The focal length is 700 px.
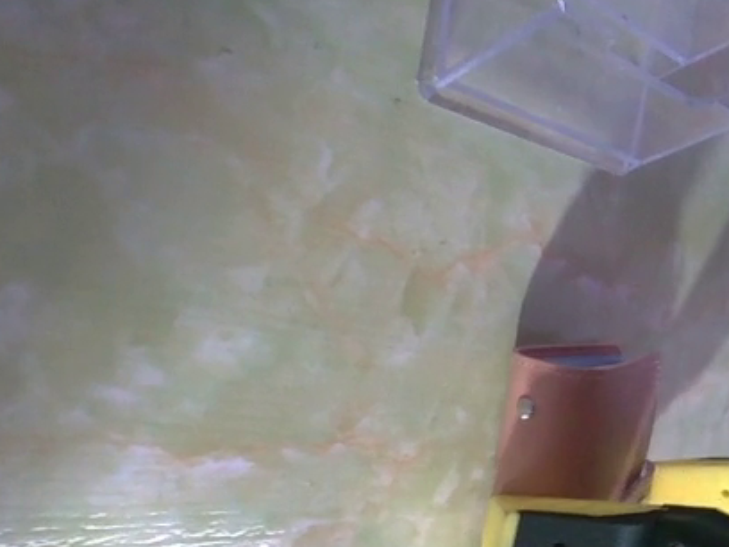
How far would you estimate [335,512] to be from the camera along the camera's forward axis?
0.199 m

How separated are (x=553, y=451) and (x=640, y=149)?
12.1cm

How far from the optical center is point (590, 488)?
22.7cm

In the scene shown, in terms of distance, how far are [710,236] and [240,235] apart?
0.760 ft

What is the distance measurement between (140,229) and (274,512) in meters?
0.083

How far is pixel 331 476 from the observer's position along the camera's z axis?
19.7cm

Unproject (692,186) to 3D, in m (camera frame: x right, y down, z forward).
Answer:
(0.140, -0.037, 0.296)

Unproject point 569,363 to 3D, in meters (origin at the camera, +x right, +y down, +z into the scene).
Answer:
(0.069, 0.030, 0.232)

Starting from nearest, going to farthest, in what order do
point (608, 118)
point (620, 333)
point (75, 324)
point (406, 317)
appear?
point (75, 324), point (406, 317), point (608, 118), point (620, 333)

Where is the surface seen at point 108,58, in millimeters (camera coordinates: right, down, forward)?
(-53, -45, 151)

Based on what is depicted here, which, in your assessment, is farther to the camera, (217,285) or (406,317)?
(406,317)

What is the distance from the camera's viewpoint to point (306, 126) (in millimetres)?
181

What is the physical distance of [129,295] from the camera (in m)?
0.158

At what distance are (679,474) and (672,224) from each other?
10.4 cm

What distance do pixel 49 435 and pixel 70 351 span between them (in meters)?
0.019

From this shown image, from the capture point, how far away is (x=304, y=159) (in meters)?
0.182

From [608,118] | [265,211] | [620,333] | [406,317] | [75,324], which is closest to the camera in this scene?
[75,324]

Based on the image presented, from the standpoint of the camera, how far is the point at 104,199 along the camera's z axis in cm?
15.3

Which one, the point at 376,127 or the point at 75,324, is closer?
the point at 75,324

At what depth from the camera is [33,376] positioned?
0.483 feet

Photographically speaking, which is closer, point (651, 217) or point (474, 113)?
point (474, 113)

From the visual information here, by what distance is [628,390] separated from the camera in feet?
0.755

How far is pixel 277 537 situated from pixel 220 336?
6.0 cm
